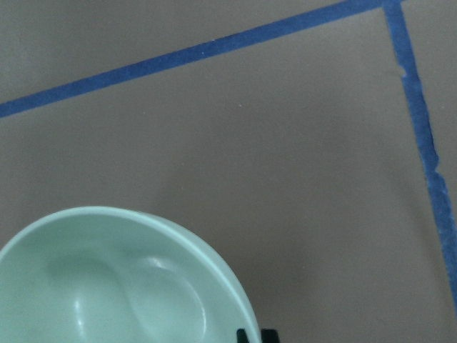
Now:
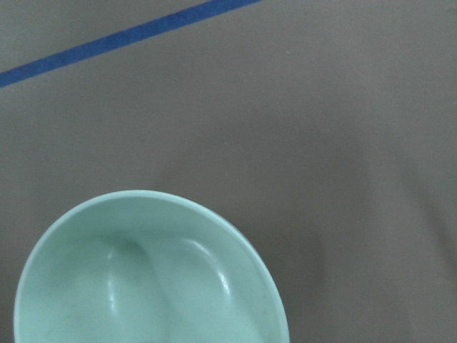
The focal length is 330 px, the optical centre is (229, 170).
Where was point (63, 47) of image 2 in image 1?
[30, 92]
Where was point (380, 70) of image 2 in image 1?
[324, 126]
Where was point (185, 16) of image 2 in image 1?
[145, 68]
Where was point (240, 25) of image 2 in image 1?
[196, 78]
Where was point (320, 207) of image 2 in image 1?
[268, 252]
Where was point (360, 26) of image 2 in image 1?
[306, 84]
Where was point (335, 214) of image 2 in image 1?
[282, 259]
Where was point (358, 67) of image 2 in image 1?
[303, 122]
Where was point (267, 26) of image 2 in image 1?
[221, 80]
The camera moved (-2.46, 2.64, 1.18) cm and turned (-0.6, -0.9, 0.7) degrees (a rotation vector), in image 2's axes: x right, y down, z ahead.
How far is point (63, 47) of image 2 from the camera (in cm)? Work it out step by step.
In image 1: (30, 92)
Lens distortion: small
Without the rotation = (30, 92) rotated by (0.6, 0.9, -0.7) degrees = (36, 91)
Disparity in y = 91 - 47 = 44 px
Pixels from centre = 91 - 170 = -79 px
Depth = (focal length · move down - pixels from centre · move ahead) / disparity = (330 · 2.64 - (-79) · 1.18) / 44 = (871.2 - (-93.22)) / 44 = 964.42 / 44 = 21.9 cm
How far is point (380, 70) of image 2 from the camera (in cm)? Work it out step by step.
In image 1: (324, 126)
Lens distortion: small
Without the rotation = (324, 126) rotated by (0.6, 0.9, -0.7) degrees = (329, 121)
Disparity in x = 329 - 380 = -51 px
Pixels from centre = 329 - 229 = 100 px
Depth = (focal length · move right - pixels from centre · move ahead) / disparity = (330 · (-2.46) - 100 · 1.18) / (-51) = (-811.8 - 118) / (-51) = -929.8 / (-51) = 18.2 cm
